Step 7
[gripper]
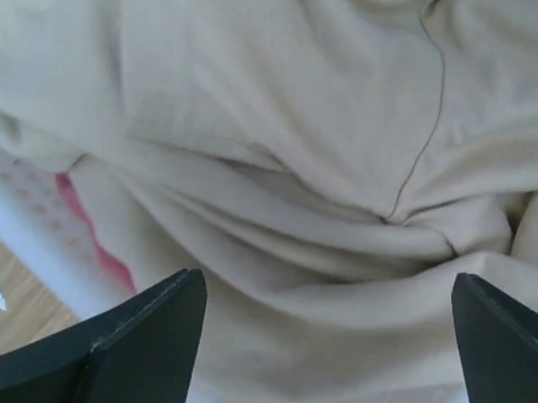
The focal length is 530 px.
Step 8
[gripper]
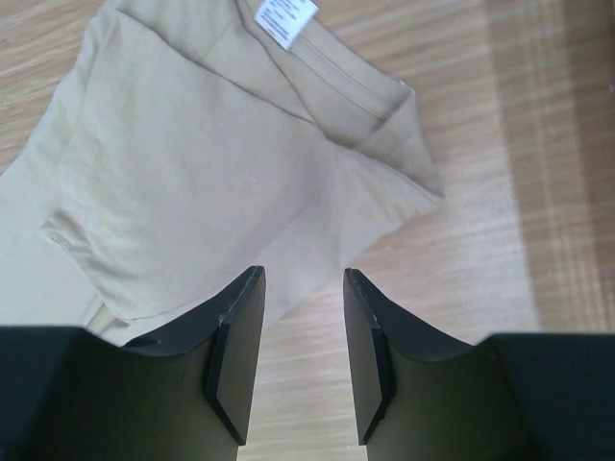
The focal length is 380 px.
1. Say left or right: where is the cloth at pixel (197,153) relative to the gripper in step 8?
left
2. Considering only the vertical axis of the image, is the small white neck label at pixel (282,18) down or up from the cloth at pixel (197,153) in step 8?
up
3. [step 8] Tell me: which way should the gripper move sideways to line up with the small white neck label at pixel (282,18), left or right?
left
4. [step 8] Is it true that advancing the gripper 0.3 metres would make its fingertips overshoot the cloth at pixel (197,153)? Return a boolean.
true
